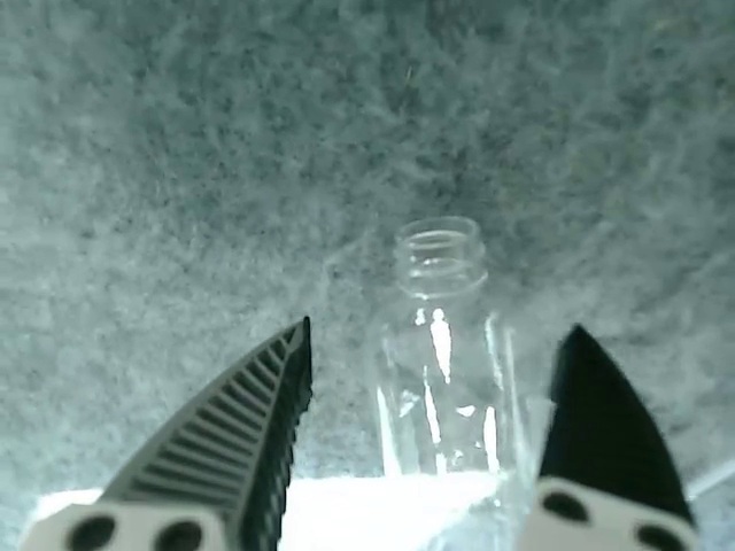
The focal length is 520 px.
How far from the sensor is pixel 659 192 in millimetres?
129

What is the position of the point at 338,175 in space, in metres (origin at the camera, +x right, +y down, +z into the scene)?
(-0.007, -0.027, 0.137)

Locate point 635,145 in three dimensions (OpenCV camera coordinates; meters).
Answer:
(0.065, -0.031, 0.125)

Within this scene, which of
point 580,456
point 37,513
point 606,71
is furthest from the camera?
point 37,513

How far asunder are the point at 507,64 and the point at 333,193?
0.173 ft

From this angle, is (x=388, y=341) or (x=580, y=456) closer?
(x=580, y=456)

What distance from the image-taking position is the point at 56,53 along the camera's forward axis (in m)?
0.134

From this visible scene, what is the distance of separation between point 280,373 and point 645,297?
100mm

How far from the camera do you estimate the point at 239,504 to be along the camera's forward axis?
0.244ft

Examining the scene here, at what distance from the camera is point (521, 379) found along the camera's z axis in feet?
0.513

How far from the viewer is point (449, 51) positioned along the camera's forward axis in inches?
4.79

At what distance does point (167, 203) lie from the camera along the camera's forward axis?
0.148 metres

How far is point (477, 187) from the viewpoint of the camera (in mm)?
134

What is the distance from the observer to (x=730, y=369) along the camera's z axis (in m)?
0.146

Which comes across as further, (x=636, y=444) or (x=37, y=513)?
(x=37, y=513)

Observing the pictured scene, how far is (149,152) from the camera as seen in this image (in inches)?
5.58

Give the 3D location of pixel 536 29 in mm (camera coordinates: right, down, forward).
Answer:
(39, -56, 118)

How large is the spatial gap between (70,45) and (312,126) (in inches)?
2.57

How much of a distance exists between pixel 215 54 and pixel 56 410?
0.140m

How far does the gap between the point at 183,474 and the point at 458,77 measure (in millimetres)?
102

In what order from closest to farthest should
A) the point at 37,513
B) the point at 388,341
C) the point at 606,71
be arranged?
1. the point at 606,71
2. the point at 388,341
3. the point at 37,513

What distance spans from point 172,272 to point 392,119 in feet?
0.262

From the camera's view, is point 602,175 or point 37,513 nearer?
point 602,175
